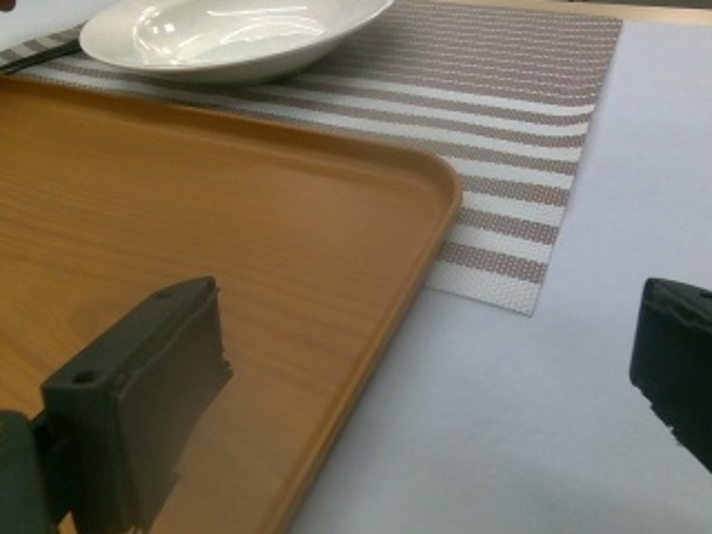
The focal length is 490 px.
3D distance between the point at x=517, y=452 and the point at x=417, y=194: 11.3 centimetres
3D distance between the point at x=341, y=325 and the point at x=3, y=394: 11.0 centimetres
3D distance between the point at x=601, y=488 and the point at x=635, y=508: 0.9 centimetres
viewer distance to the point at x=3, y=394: 16.0 centimetres
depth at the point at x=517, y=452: 13.2 centimetres
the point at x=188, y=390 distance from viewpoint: 8.3 centimetres
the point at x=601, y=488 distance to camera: 12.3 centimetres
